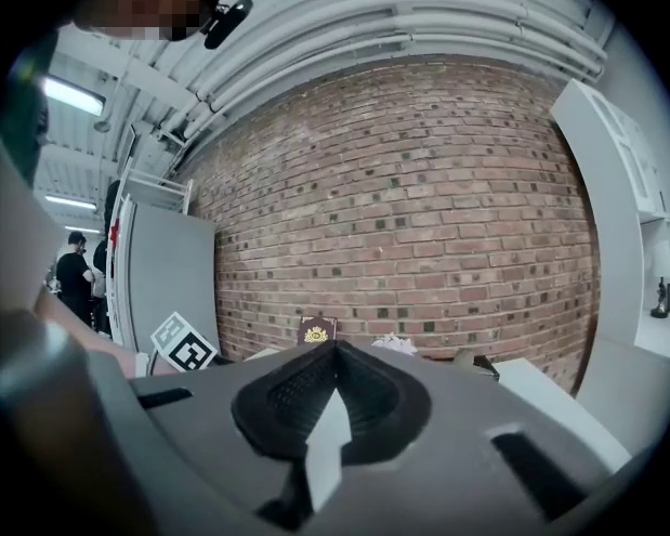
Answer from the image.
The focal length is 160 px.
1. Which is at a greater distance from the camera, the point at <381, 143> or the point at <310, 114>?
The point at <310, 114>
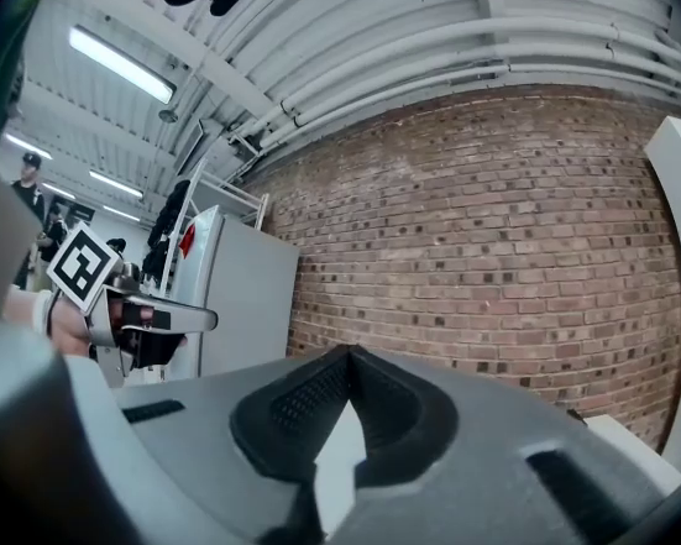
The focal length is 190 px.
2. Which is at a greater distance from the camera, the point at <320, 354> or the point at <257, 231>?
The point at <257, 231>
